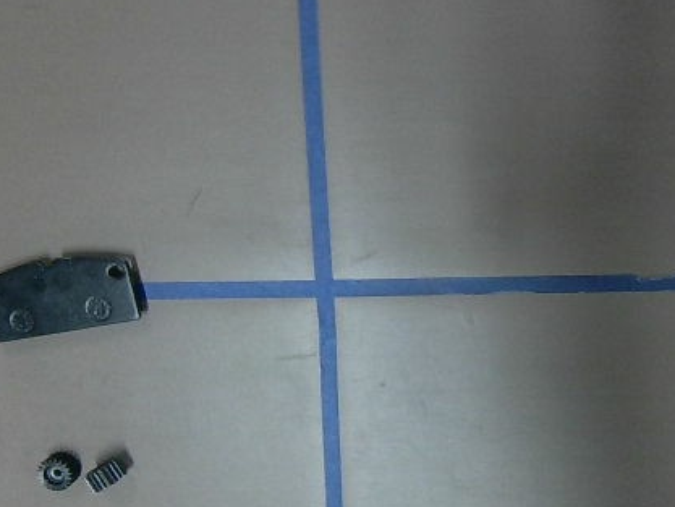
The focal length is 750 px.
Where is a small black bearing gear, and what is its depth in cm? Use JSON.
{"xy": [59, 470], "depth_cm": 45.4}
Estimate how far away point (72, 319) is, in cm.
42.6
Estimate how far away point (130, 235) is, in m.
0.425
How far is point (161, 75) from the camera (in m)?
0.404
